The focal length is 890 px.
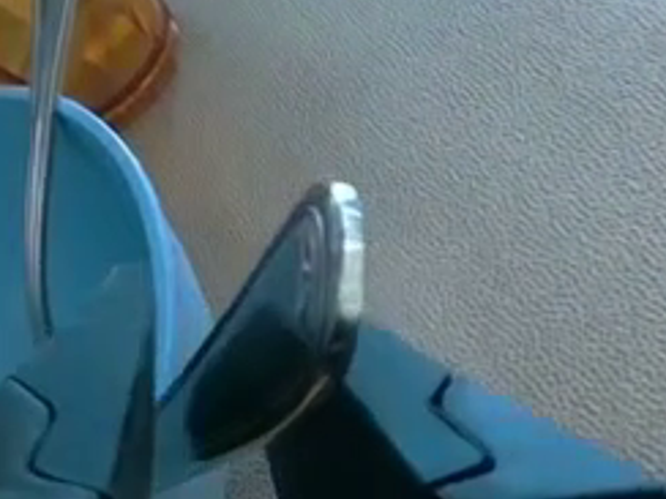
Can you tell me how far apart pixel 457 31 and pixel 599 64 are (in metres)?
0.038

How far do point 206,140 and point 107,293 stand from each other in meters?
0.167

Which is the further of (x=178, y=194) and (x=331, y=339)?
(x=178, y=194)

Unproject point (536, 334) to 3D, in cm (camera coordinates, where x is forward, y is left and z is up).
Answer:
(19.5, -3.9, -1.6)

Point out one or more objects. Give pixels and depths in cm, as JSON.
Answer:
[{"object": "metal spoon", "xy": [50, 31], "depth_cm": 16.9}]

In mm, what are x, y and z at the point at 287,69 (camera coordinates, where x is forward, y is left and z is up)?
(259, 13, 52)

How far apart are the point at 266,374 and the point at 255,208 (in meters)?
0.154

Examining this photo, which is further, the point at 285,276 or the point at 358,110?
the point at 358,110

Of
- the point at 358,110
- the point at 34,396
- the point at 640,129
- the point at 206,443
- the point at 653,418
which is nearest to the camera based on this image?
the point at 34,396

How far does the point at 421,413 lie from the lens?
0.244ft

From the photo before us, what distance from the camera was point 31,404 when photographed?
0.068 m

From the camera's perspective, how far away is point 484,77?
23.1cm

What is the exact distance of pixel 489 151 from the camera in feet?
0.723

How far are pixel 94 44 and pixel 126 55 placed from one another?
0.014 m

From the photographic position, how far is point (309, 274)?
8.0 cm

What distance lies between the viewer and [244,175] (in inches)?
9.63

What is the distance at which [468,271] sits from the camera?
207 mm

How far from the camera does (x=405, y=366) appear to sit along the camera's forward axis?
8.3 cm
